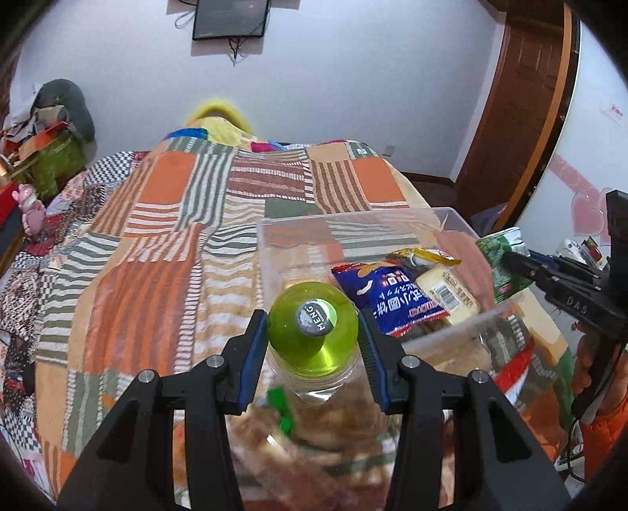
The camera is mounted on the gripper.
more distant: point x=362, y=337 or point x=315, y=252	point x=315, y=252
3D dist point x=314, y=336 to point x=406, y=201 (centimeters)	53.3
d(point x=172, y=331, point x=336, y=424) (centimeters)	19.6
